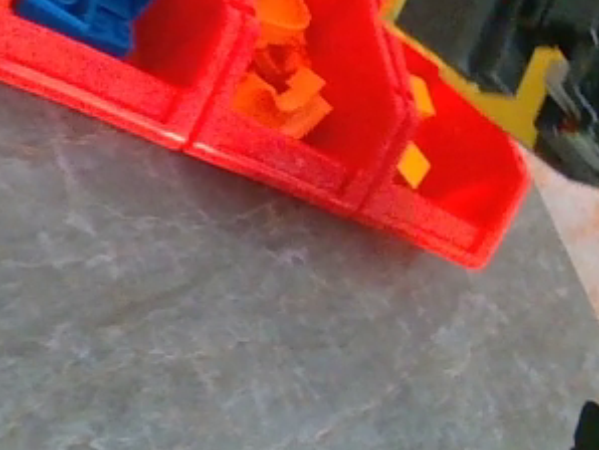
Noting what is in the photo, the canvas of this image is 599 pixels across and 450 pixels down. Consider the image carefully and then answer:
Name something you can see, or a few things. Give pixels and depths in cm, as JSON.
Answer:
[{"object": "red tray", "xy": [73, 77], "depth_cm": 34.6}]

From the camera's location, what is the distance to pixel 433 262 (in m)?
0.56

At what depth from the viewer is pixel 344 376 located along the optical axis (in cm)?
44.4

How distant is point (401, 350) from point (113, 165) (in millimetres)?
210

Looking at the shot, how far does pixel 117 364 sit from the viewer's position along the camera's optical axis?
340mm

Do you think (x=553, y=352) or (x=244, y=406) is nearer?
(x=244, y=406)

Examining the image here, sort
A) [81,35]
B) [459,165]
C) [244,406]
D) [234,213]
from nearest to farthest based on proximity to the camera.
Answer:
[81,35], [244,406], [234,213], [459,165]

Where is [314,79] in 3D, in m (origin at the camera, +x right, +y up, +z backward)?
(0.008, 0.085, -0.463)

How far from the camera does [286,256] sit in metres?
0.46

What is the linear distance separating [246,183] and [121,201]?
0.09 metres

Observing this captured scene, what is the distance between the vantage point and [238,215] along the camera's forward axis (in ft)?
1.44

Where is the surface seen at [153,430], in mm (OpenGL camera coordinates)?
(-62, -87, -339)

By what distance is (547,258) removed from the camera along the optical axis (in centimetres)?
69.6

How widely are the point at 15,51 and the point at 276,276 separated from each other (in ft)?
0.62

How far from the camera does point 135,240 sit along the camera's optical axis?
379mm

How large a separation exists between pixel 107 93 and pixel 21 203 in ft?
0.22

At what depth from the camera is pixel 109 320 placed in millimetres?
347

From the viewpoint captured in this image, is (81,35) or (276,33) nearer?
(81,35)
